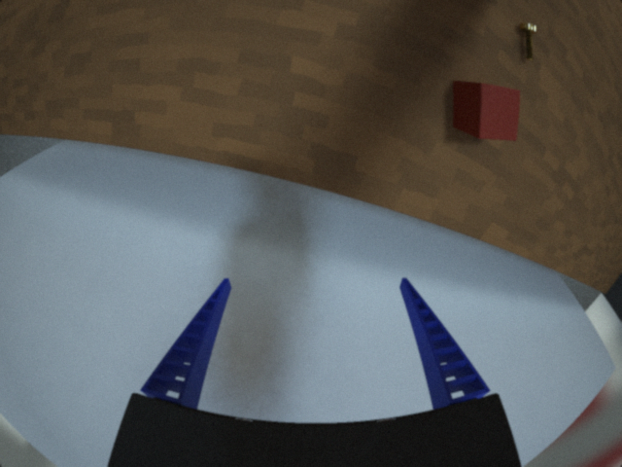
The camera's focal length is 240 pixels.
How far is the spot at (255, 16) from me, looking through this camera?
a: 5.4 in
b: 3.2 in
Answer:
a
Find the distance between the block at (486, 110) and the camera.
a: 5.3 in
b: 11.5 in
c: 2.4 in
d: 25.0 in
Answer:
a
how much further back is the spot at (435, 254) compared to the spot at (86, 82)
a: 54.6 in
b: 12.4 in
c: 26.0 in
d: 114.6 in
Answer:
b
Depth to the spot at (470, 108), please.
a: 2.7 in
b: 27.3 in
c: 5.8 in
d: 12.6 in
Answer:
c
what depth is the spot at (356, 188) at
a: 12.9 in
b: 9.0 in
Answer:
b
So is the spot at (84, 306) further from the camera than 12 in, would you say?
a: No
b: Yes
Answer:
a
How far from the camera would you say the spot at (271, 174) is?
a: 2.5 in
b: 16.5 in
c: 8.7 in
d: 4.6 in
Answer:
c
